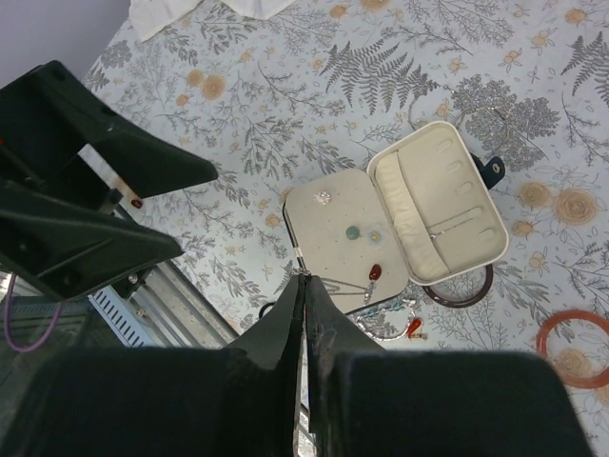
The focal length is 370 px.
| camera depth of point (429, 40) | 46.5 centimetres. |
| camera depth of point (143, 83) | 60.3 centimetres. |
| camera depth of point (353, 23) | 50.2 centimetres. |
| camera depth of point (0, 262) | 18.8 centimetres. |
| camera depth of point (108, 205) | 26.6 centimetres. |
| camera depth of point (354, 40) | 49.7 centimetres. |
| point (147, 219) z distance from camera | 55.9 centimetres. |
